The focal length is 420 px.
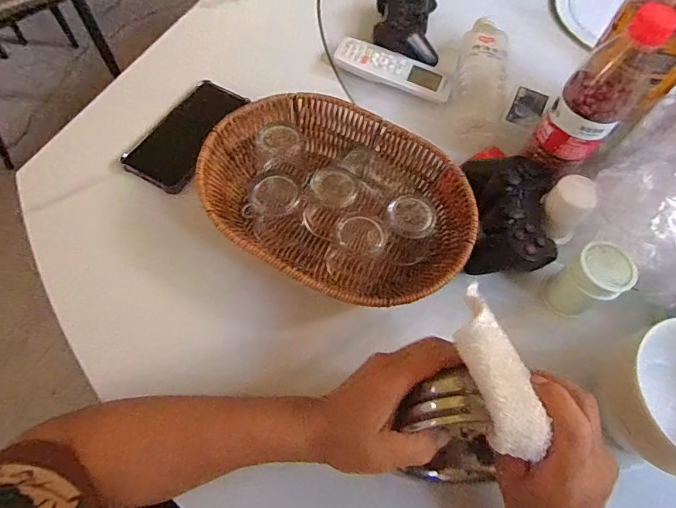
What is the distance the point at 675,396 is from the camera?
13.35 inches

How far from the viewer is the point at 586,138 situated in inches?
16.25

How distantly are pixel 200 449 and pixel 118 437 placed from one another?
0.06 metres

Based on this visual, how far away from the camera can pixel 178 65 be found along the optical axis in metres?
0.56

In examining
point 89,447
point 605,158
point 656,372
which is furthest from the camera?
point 605,158

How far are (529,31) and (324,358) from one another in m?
0.60

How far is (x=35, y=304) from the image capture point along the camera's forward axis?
0.39m

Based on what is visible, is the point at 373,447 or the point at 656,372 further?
the point at 656,372

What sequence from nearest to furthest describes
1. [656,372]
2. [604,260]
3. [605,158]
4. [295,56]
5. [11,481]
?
[11,481]
[656,372]
[604,260]
[605,158]
[295,56]

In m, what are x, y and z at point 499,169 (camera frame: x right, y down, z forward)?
(0.171, -0.089, 0.449)

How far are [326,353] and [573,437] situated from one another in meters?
0.20

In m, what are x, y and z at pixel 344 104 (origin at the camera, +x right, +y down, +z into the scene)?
(0.007, -0.162, 0.461)

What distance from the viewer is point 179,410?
0.32 meters

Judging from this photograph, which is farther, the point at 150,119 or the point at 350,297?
the point at 150,119

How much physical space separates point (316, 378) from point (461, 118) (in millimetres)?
347

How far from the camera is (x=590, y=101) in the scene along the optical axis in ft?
1.29

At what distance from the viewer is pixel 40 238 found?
1.463 ft

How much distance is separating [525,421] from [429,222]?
197mm

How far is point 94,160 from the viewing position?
47.9cm

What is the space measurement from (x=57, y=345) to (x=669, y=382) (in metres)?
0.53

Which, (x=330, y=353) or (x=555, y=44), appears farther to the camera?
(x=555, y=44)

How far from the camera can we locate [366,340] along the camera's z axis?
396mm

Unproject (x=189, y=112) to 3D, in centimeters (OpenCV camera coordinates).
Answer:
(-17.2, -16.3, 49.2)
